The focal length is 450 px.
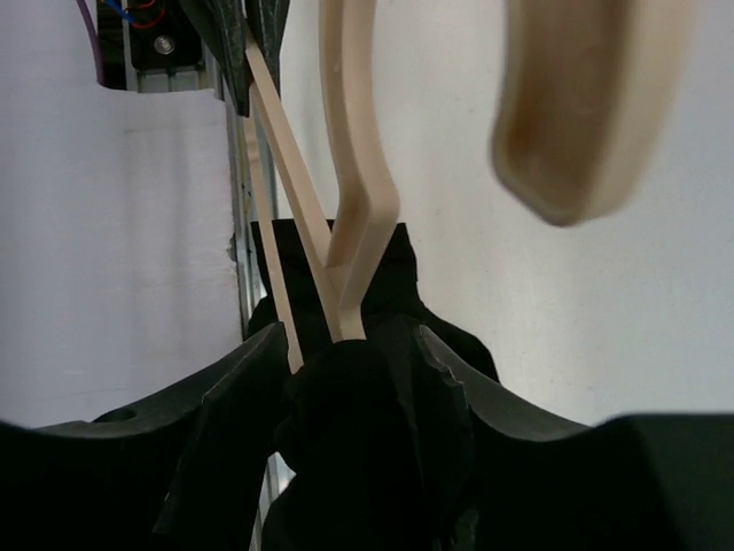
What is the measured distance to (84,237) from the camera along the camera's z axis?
1.404 ft

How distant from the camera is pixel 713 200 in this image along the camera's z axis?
45.6cm

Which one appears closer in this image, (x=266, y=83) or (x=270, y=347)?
(x=270, y=347)

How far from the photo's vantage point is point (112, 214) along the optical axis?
16.96 inches

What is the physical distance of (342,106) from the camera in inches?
3.45

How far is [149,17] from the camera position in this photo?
0.44 metres

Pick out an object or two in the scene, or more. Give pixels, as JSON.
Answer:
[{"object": "hanger", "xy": [357, 172]}]

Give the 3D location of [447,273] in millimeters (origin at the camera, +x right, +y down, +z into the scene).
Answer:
(78, -8, 438)

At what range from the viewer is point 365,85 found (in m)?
0.09

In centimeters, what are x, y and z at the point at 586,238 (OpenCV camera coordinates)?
(22.0, -4.4, 44.7)

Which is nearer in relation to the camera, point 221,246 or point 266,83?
point 266,83

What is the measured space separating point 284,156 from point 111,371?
360mm

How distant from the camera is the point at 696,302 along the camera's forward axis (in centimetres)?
44.5

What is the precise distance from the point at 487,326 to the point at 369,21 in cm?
37.9

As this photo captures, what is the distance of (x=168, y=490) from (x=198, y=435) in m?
0.01

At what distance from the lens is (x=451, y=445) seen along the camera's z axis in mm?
81

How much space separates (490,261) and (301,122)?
233mm

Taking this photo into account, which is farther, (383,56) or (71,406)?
(383,56)
